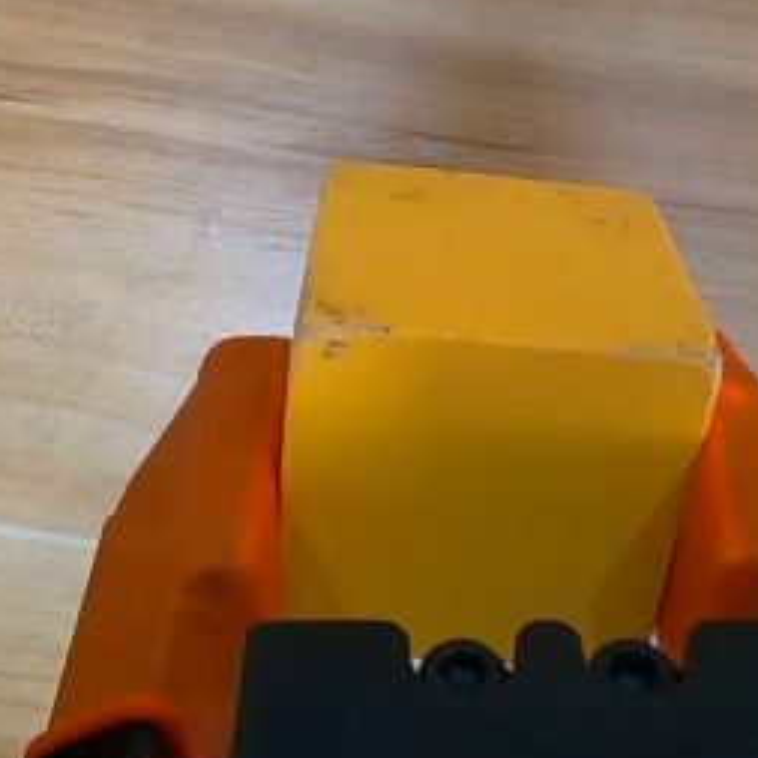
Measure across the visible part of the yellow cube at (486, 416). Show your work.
Actual size ≈ 4.3 cm
Endpoints: (288, 396), (702, 439)
Size in pixels = √((702 - 288)² + (439 - 396)²) = 416 px
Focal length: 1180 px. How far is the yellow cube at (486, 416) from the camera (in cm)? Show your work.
Depth = focal length · actual size / size in pixels = 1180 · 4.3 / 416 = 12.2 cm
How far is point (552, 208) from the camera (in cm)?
14.7
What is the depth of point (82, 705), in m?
0.090
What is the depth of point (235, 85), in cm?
24.0
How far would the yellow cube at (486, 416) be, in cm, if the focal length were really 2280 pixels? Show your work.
Depth = focal length · actual size / size in pixels = 2280 · 4.3 / 416 = 23.6 cm
